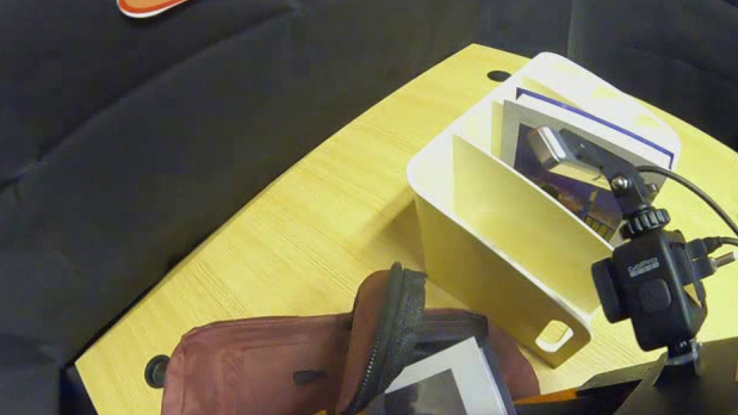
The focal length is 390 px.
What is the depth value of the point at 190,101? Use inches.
13.9
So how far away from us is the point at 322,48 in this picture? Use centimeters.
45.3
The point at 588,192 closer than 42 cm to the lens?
yes
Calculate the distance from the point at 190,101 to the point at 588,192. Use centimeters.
39.4
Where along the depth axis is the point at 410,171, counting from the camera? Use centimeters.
32.7
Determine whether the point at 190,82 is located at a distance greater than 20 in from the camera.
no
